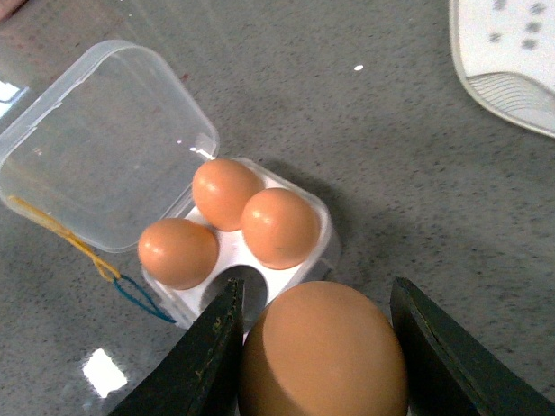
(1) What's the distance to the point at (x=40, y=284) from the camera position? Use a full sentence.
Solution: The point at (x=40, y=284) is at a depth of 33 centimeters.
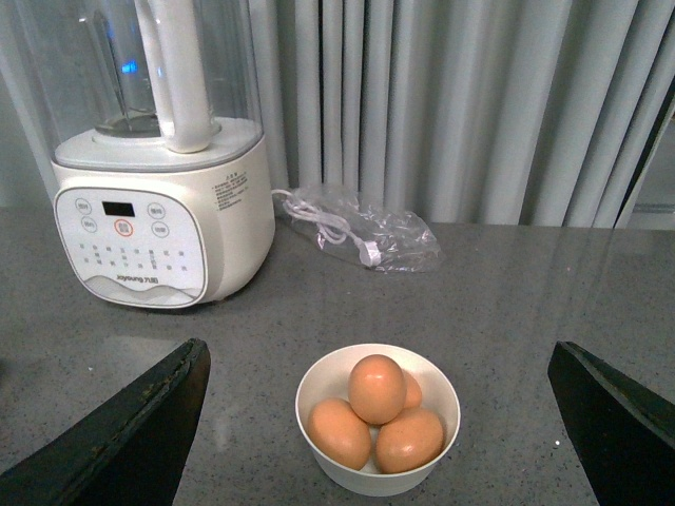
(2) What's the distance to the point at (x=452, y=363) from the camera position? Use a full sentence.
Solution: The point at (x=452, y=363) is at a depth of 40 centimeters.
